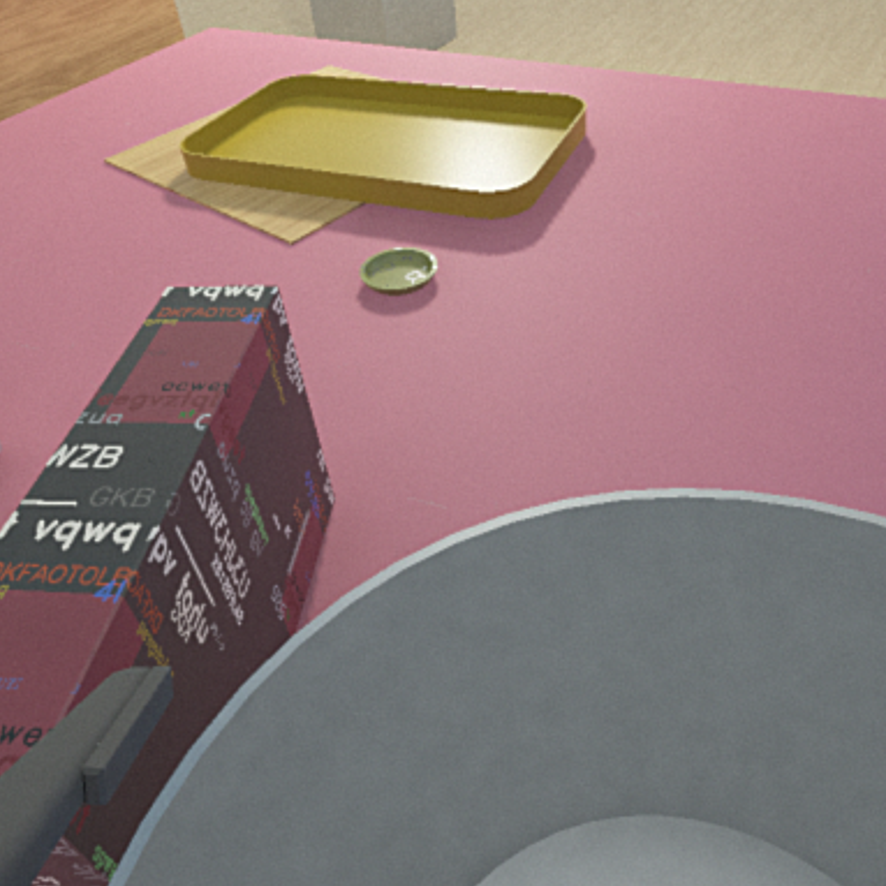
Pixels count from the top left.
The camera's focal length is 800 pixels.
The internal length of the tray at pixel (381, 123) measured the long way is 12.5 inches.
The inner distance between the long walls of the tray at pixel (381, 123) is 7.3 inches.
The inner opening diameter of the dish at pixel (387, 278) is 1.9 inches.
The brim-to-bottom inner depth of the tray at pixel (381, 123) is 0.8 inches.
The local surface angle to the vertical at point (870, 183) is 90°.
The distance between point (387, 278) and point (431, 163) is 6.8 inches.
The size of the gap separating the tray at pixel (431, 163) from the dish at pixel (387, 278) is 2.4 inches.
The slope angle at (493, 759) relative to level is 66°.
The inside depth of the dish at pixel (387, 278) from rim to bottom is 0.3 inches.
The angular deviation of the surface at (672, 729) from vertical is 25°.
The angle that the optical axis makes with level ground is 43°.
